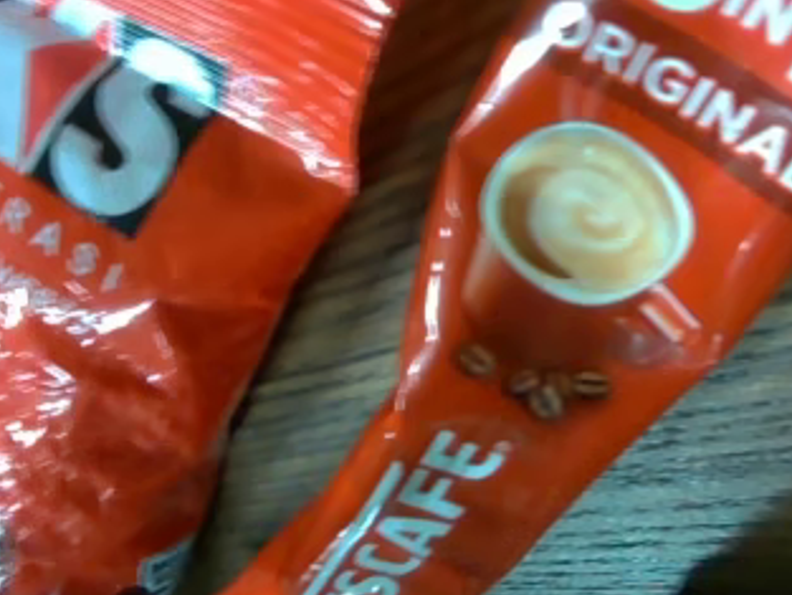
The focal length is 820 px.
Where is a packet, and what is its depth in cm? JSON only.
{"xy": [760, 8], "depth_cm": 5.9}
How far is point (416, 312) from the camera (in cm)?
8.4
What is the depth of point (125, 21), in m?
0.086
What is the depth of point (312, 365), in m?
0.119
